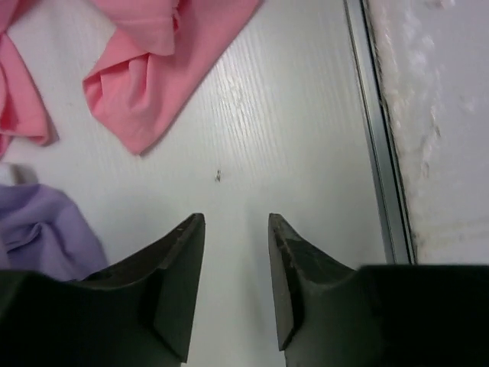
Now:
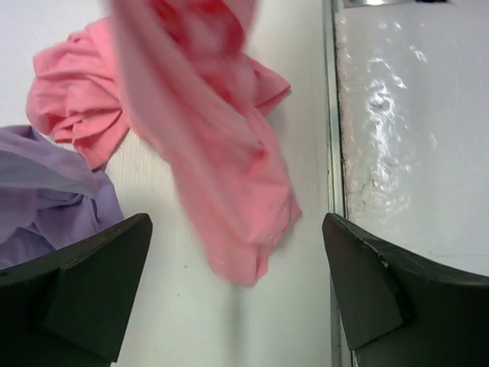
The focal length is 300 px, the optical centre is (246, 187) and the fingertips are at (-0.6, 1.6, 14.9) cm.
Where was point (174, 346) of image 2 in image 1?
out of view
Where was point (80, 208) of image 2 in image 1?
[43, 242]
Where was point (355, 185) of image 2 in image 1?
[410, 141]
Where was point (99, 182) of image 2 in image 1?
[56, 206]
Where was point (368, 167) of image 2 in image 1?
[427, 108]
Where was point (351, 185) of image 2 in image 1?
[404, 142]
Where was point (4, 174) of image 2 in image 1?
out of view
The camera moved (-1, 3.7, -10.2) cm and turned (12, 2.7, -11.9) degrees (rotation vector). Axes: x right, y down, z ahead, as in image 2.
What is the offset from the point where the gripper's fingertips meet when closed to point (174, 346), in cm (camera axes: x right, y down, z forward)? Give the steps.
In image 1: out of view, so can't triangulate
Depth ≈ 31.2 cm
Right of the camera ≈ -7.6 cm
Down from the camera ≈ 16.8 cm
Offset = (right, down, depth) - fingertips = (-7.6, 16.8, 31.2) - (-0.6, 1.6, 14.9) = (-7.0, 15.2, 16.3) cm
Between the fingers? no
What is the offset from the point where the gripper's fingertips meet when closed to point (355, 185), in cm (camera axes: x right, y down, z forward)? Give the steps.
In image 1: (410, 141)
Lens distortion: small
Without the rotation = (410, 141) rotated by (-12, -2.7, 11.9) degrees = (392, 237)
Shift in y = 237 - 185 = 52 px
Pixels from centre = 237 - 187 = 50 px
Depth = (focal length · move down - pixels from centre · move ahead) / shift = (300 · 3.7 - 50 · (-10.2)) / 52 = (1110 - (-510)) / 52 = 1620 / 52 = 31.2 cm
Right of the camera = (x - centre x) · depth / focal length = (355 - 246) · 31.2 / 300 = 11.3 cm
Down from the camera = (y - centre y) · depth / focal length = (185 - 187) · 31.2 / 300 = -0.2 cm
Offset = (right, down, depth) - fingertips = (11.3, -0.2, 31.2) - (-0.6, 1.6, 14.9) = (11.9, -1.8, 16.3) cm
Between the fingers? no
